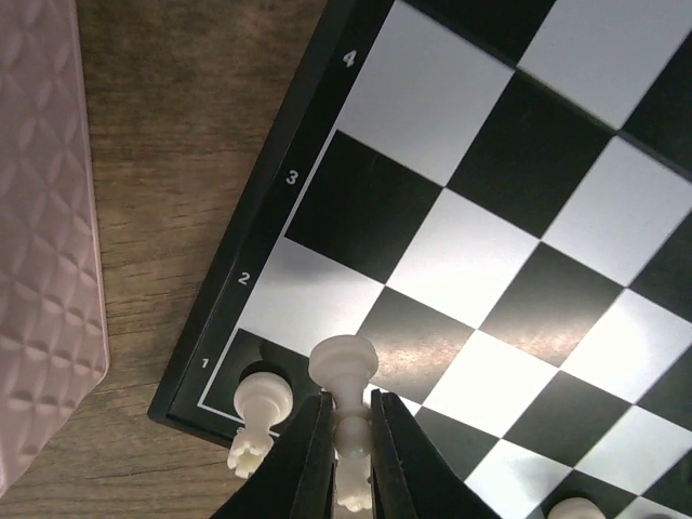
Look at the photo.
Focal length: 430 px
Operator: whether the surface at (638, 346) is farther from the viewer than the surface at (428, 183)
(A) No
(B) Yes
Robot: B
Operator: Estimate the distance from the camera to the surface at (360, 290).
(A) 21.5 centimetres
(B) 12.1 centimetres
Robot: B
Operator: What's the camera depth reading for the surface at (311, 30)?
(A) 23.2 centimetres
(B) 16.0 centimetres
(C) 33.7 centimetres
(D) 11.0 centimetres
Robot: D
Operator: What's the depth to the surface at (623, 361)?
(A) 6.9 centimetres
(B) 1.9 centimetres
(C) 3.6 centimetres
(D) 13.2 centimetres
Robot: D
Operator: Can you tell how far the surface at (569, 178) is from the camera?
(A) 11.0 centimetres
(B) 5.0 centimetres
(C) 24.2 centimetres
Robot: A
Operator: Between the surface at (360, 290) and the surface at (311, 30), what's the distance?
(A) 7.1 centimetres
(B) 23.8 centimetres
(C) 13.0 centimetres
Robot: A
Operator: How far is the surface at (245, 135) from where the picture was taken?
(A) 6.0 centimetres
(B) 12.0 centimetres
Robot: B
